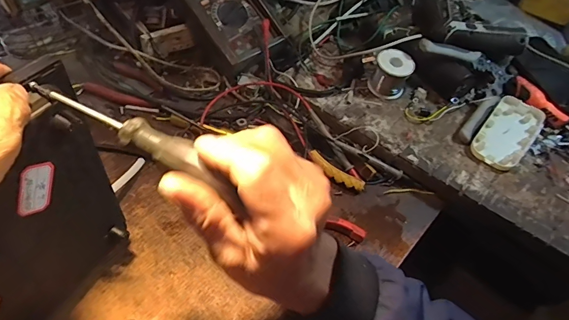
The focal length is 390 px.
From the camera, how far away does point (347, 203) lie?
1.575ft

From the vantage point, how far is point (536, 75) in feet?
2.06

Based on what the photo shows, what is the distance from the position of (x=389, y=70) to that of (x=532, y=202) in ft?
0.80

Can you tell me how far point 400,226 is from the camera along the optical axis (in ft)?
1.54

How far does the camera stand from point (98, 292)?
370mm

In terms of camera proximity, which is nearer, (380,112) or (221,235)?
(221,235)

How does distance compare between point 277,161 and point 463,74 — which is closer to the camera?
point 277,161

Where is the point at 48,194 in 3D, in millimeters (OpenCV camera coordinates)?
(-172, 25, 284)

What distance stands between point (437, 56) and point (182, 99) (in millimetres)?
361

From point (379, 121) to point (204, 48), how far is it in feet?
0.93

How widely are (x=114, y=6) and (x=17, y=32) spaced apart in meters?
0.14

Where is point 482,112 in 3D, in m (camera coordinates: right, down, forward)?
(0.276, -0.067, 0.543)

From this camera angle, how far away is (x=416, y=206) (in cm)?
49.2

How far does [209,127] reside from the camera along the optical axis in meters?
0.51

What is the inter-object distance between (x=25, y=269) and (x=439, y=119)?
50.4cm

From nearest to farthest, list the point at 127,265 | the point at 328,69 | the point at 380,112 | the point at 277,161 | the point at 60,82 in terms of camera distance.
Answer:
the point at 277,161
the point at 60,82
the point at 127,265
the point at 380,112
the point at 328,69

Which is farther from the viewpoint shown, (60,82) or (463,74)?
(463,74)

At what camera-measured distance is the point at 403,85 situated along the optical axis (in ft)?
1.89

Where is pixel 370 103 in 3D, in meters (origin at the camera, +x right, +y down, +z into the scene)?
(0.124, -0.081, 0.561)

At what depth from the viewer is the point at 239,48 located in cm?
56.0

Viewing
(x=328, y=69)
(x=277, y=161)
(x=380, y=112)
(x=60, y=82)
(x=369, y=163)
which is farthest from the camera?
(x=328, y=69)

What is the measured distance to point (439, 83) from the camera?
1.861 feet

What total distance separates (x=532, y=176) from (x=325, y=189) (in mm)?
391
